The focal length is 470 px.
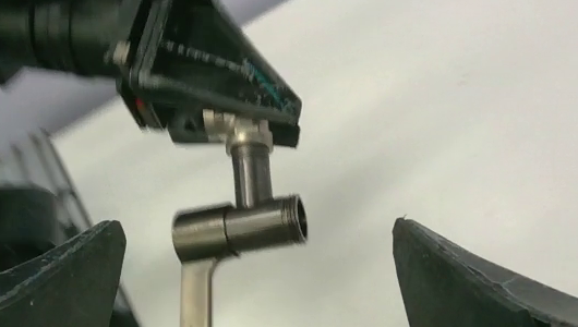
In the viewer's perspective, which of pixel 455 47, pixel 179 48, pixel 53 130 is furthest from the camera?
pixel 53 130

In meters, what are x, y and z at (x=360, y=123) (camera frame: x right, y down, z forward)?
(0.082, -0.046, 0.554)

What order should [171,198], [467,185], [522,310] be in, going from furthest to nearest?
[171,198] > [467,185] > [522,310]

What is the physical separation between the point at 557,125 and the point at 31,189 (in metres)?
0.52

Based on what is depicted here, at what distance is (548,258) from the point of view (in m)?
0.41

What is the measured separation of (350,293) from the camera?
421 millimetres

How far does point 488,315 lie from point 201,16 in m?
0.22

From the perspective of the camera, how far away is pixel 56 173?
596 mm

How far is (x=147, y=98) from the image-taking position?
241mm

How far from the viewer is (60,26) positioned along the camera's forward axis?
0.833 feet

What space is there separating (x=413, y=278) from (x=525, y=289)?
0.04m

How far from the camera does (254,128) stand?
0.25 metres

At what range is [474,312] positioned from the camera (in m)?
0.09

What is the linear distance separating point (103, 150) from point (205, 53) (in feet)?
1.35

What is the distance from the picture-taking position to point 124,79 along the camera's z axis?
0.781 feet

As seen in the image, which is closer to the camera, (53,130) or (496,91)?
(496,91)

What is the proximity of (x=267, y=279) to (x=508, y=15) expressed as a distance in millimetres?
468

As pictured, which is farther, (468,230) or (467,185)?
(467,185)

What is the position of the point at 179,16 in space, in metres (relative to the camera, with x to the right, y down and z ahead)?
(-0.060, -0.079, 0.253)

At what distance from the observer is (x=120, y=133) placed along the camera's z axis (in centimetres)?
62.5

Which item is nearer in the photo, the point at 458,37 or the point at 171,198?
the point at 171,198

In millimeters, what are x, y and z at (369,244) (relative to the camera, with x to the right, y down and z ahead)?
(75, 77, 449)

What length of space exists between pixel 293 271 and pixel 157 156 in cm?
24.5
